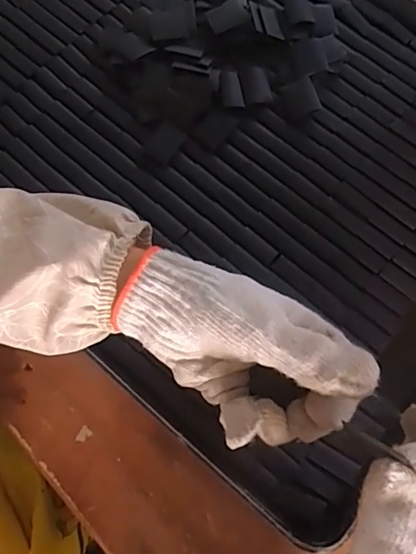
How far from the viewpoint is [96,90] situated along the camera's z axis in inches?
15.95

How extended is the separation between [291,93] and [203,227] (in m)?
0.14

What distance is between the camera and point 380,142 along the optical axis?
401 millimetres

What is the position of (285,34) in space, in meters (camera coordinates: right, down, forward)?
(0.063, -0.204, 0.418)

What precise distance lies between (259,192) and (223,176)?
0.102 ft

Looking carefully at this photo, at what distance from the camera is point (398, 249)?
0.37 meters

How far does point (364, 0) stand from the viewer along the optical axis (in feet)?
1.44

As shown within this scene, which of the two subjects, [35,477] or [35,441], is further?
[35,477]

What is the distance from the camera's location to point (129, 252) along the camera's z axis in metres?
0.30

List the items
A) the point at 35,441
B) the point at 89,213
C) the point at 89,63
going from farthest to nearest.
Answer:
the point at 89,63, the point at 35,441, the point at 89,213

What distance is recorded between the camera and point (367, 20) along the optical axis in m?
0.43

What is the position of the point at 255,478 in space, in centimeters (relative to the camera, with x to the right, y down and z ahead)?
(2.9, 12.9, 32.6)

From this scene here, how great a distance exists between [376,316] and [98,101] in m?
0.27

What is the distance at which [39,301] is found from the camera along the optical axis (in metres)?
0.29

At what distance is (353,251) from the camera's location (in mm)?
373

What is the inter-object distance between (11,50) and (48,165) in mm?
119

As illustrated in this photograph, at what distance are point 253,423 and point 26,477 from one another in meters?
0.27

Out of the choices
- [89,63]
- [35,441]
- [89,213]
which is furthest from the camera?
[89,63]

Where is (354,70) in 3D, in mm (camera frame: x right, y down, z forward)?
(118, -171, 415)

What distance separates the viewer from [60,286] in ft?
0.93

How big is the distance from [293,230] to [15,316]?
0.20m

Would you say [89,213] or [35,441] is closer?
[89,213]
